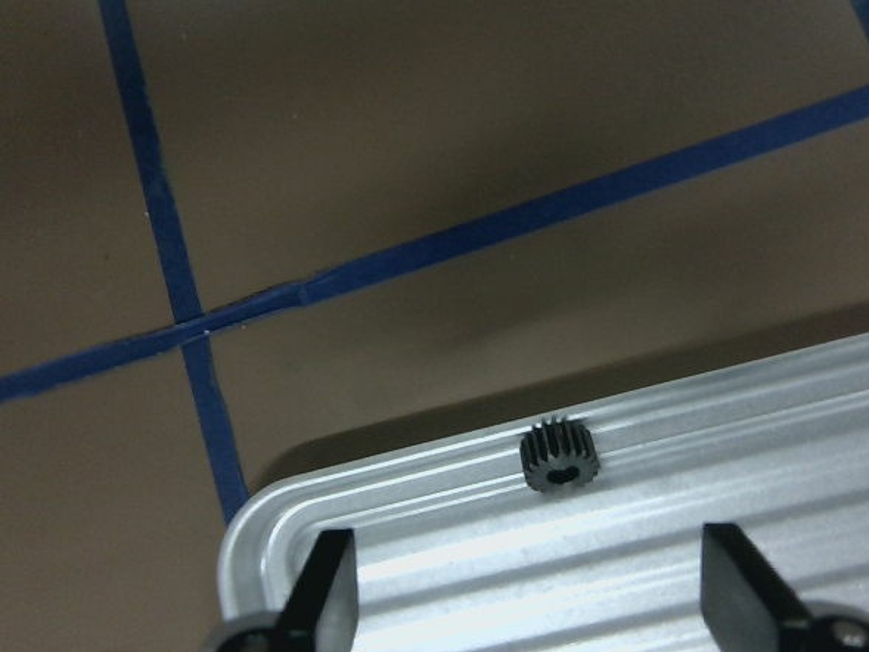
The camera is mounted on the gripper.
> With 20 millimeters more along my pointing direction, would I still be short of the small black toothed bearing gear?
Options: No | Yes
Yes
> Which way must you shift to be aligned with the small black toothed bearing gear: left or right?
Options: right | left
right
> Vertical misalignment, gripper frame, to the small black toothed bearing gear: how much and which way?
up by 14 millimeters
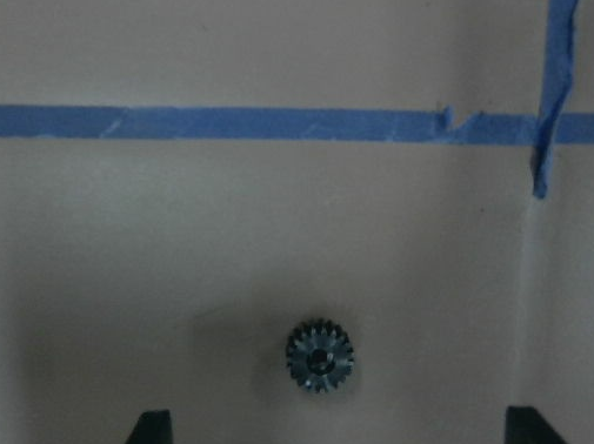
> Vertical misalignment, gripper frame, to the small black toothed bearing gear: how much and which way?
up by 16 millimeters
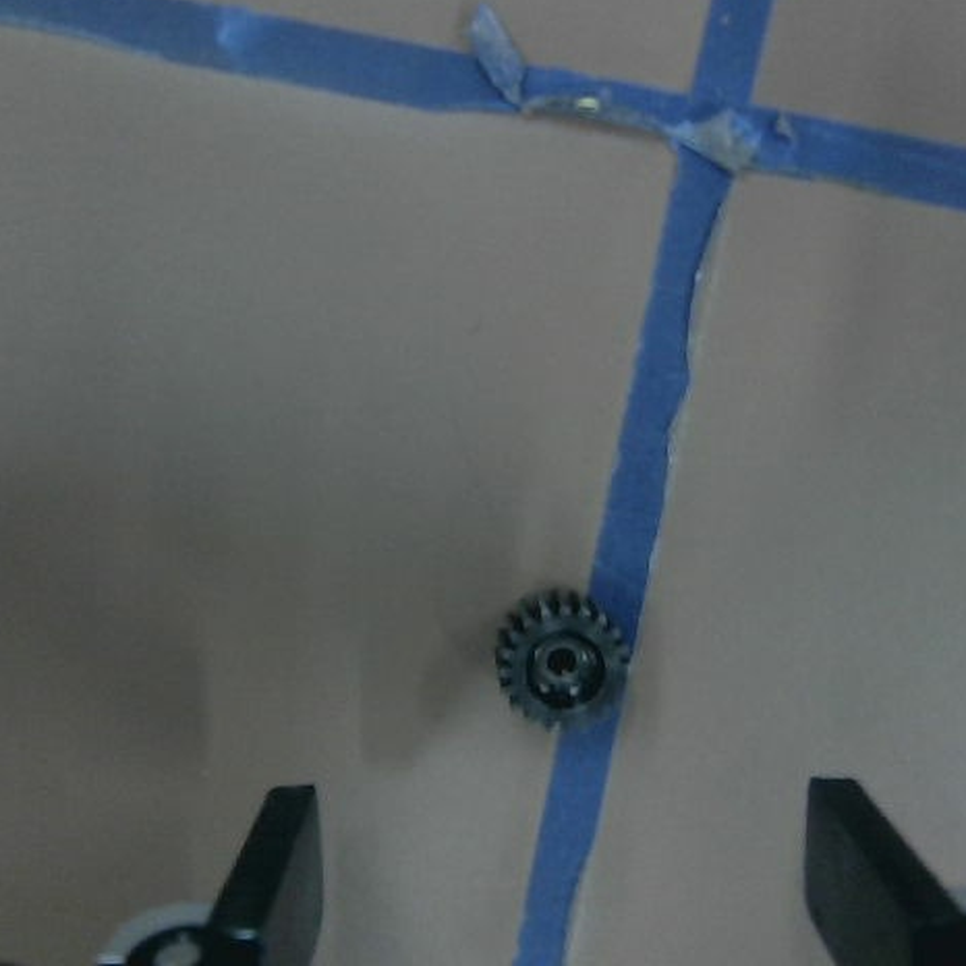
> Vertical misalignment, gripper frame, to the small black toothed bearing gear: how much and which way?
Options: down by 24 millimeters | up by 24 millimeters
up by 24 millimeters
